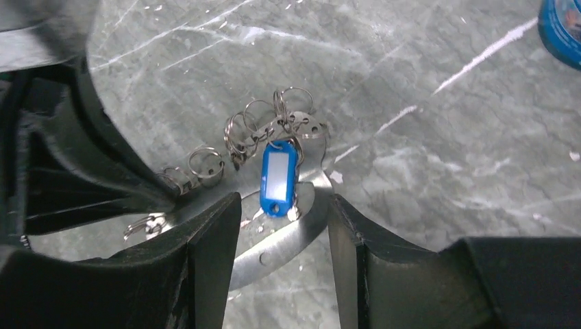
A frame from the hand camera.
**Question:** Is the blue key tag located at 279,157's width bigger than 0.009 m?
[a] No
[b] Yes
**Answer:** b

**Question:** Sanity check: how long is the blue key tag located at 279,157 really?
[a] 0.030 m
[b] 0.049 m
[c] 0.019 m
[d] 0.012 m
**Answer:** b

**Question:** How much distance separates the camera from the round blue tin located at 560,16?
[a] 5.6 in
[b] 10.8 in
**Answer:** a

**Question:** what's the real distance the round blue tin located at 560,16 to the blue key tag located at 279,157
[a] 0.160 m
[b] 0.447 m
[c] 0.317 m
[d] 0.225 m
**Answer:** a

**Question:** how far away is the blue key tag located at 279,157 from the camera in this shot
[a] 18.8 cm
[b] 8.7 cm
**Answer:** a

